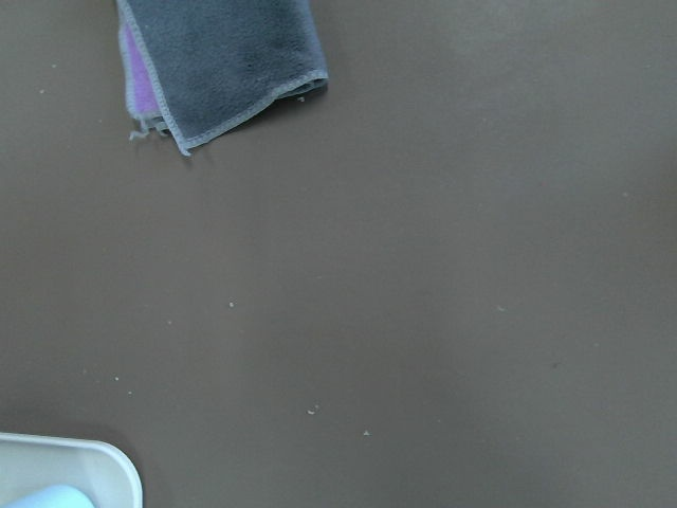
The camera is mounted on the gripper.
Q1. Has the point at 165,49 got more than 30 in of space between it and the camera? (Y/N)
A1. N.

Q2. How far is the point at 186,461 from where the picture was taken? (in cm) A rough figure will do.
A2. Approx. 33 cm.

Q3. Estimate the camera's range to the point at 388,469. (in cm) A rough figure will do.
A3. Approx. 30 cm.

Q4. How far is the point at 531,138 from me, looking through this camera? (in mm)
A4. Approx. 287 mm.

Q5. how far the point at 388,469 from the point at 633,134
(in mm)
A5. Approx. 243 mm.

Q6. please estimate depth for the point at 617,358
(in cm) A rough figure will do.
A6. Approx. 28 cm.

